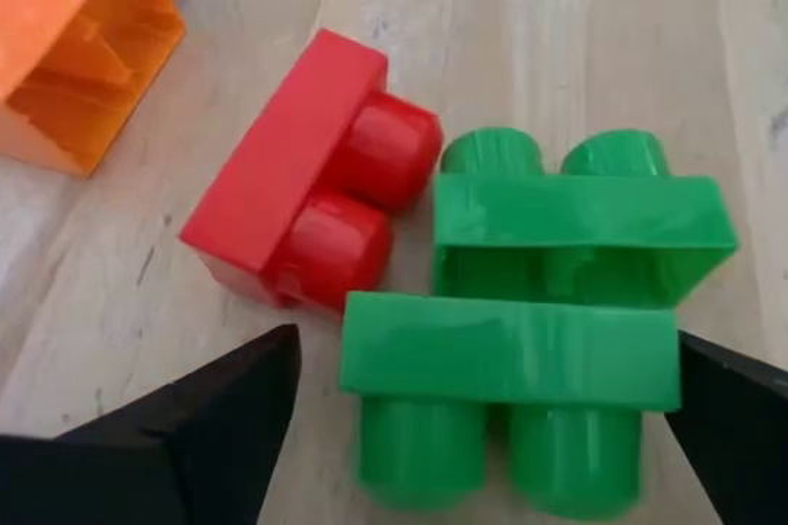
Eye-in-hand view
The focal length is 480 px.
Prompt: Shift needed to aim at the red brick at 307,166, excluding any forward motion?
(1) right 37 millimetres, up 40 millimetres (2) left 37 millimetres, down 40 millimetres (3) left 37 millimetres, up 40 millimetres (4) right 37 millimetres, down 40 millimetres
Response: 3

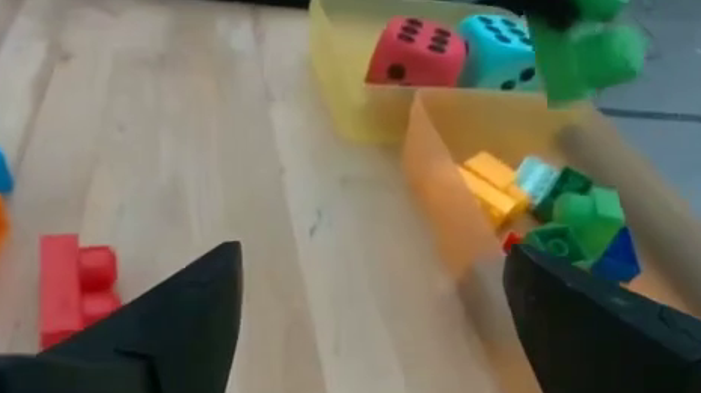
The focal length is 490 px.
Prompt: Shift needed to aim at the red die at 416,53, excluding any forward motion?
(1) left 61 millimetres, up 10 millimetres (2) right 61 millimetres, up 10 millimetres
Response: 2

